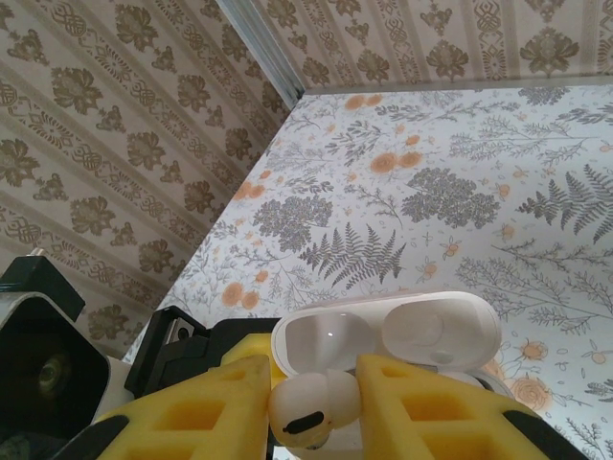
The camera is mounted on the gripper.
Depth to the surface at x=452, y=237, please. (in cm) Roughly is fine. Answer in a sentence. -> The distance between the lens and the surface at x=452, y=237 is 45cm.
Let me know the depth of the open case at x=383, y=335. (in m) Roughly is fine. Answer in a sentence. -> The open case at x=383, y=335 lies at roughly 0.10m from the camera.
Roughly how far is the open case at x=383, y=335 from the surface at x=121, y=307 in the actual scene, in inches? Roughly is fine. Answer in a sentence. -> The direct distance between the open case at x=383, y=335 and the surface at x=121, y=307 works out to 27in.
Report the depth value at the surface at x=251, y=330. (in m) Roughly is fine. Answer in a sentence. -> Measured from the camera, the surface at x=251, y=330 is 0.13m away.
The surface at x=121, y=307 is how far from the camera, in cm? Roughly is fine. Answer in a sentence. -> The surface at x=121, y=307 lies at roughly 68cm from the camera.
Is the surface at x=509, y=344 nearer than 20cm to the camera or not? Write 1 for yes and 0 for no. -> 0
